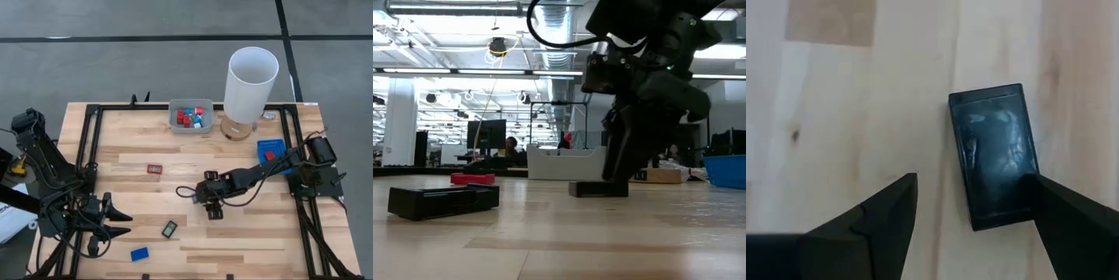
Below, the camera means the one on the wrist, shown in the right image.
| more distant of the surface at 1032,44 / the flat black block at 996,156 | the surface at 1032,44 |
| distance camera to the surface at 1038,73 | 12.3cm |
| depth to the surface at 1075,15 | 12.4cm |
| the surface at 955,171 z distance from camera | 12.1cm |
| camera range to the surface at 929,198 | 12.1cm |
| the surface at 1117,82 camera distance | 12.0cm |
